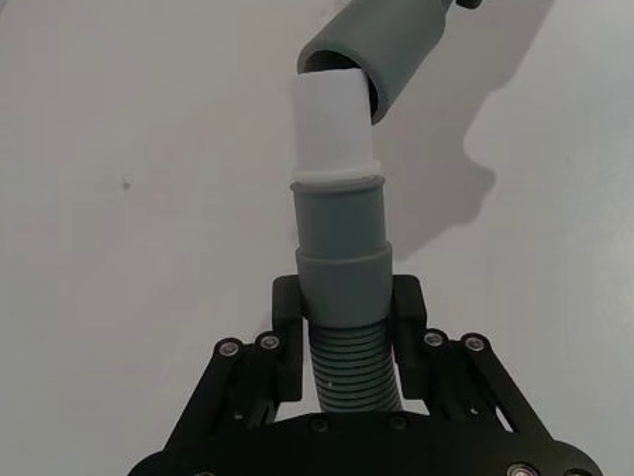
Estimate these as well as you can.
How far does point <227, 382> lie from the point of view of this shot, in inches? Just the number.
5.5
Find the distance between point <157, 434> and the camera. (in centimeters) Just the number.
26.9
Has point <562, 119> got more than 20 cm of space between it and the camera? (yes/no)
yes
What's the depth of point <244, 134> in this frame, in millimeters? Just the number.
340
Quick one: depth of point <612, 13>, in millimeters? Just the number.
325
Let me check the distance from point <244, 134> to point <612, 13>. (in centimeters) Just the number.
23.3
